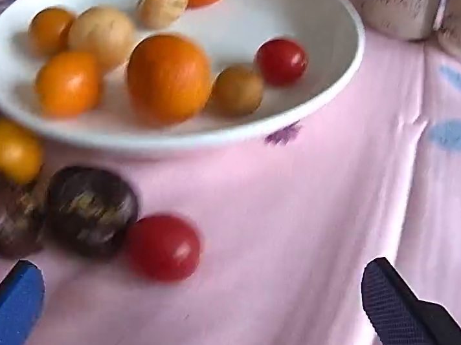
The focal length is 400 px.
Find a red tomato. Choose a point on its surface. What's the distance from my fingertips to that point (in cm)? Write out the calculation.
Where the fingertips would meet: pixel (207, 261), depth ~ 12.9 cm
Red tomato: pixel (163, 246), depth ~ 14.9 cm
Forward = object depth - fingertip depth = 14.9 - 12.9 = 2.0 cm
Right of the fingertips ~ -1.6 cm
Down from the fingertips ~ -0.1 cm
Total distance = sqrt(forward**2 + right**2 + down**2) = sqrt(2.0**2 + (-1.6)**2 + (-0.1)**2) = 2.6 cm
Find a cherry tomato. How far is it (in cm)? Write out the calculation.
Position in the image: (282, 62)
Edges: (270, 40), (293, 82)
Size in the image = sqrt((293 - 270)**2 + (82 - 40)**2) = 48 px
True size ~ 2.8 cm
Distance = focal length * true size / size in the image = 400 * 2.8 / 48 = 23.3 cm
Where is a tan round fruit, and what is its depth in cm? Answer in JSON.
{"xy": [105, 33], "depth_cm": 23.4}
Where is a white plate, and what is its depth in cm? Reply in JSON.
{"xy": [271, 1], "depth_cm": 30.5}
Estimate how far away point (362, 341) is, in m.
0.137
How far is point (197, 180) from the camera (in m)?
0.199
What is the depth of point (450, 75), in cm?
25.3
